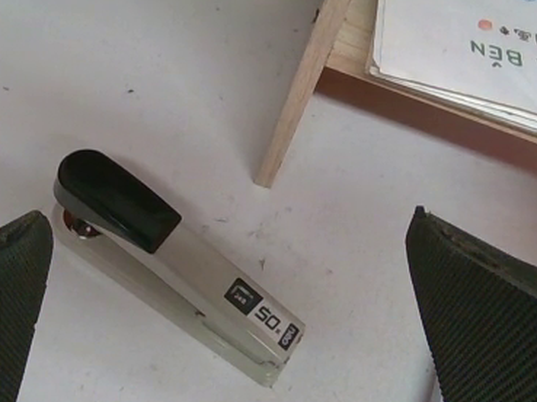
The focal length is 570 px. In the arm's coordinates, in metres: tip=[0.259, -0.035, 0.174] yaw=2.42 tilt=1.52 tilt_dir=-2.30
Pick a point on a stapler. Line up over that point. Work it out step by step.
Stapler: pixel (112, 220)
Going straight down, the gripper lands at: (166, 390)
Gap right in the image ≈ -0.035 m
Gap up in the image ≈ 0.064 m
Image right, in the arm's axes = (cos(yaw), sin(yaw)) = (cos(2.42), sin(2.42)) = (-0.751, 0.661)
Image up, in the arm's axes = (-sin(yaw), cos(yaw)) = (-0.661, -0.751)
Move = gap right * image right + gap up * image up = -0.035 * (-0.751, 0.661) + 0.064 * (-0.661, -0.751) = (-0.016, -0.071) m
Target = tip + move = (0.259, -0.035) + (-0.016, -0.071) = (0.243, -0.106) m
Distance to move = sqrt((-0.016)^2 + (-0.071)^2) = 0.073 m
Lined up before the move (within 0.02 m)? 0.073 >= 0.02, so no
